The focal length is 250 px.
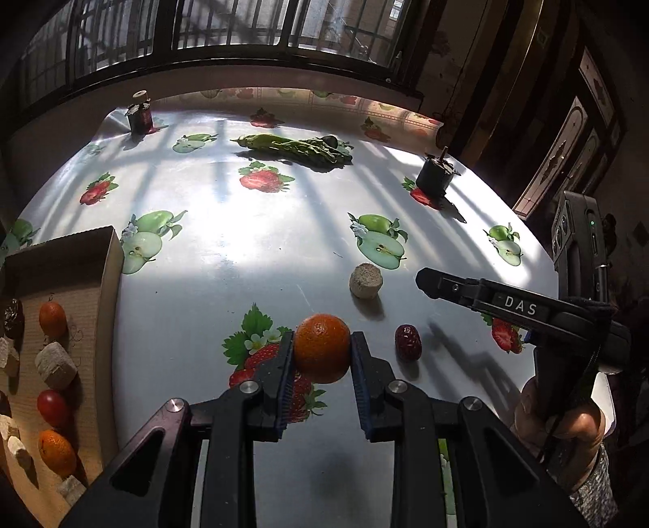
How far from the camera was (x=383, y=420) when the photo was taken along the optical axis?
0.069m

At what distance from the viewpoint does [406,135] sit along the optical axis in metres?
0.543

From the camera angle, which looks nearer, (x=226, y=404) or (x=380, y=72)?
(x=226, y=404)

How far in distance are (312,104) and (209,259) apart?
1.497 ft

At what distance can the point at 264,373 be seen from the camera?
0.295ft

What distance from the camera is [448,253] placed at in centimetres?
29.1

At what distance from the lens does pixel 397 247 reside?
27.4cm

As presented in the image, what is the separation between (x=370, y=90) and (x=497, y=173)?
828mm

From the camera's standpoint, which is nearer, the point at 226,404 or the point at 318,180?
the point at 226,404

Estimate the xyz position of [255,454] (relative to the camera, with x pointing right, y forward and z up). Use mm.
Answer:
(-43, 122, -113)

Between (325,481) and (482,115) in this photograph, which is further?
(482,115)

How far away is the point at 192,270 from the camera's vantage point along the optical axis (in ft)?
0.644

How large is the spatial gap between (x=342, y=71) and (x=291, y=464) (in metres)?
1.292

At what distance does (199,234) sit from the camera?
222 mm

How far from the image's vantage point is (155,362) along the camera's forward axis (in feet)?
0.462

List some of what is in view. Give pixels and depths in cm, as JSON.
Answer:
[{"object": "orange", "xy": [321, 348], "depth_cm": 10.9}, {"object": "box", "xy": [110, 260], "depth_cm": 14.7}, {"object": "counter", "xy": [252, 252], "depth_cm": 22.2}]

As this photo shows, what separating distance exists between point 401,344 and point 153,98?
1292 millimetres

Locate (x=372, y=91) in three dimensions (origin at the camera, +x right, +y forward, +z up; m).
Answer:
(0.239, 0.957, 0.878)
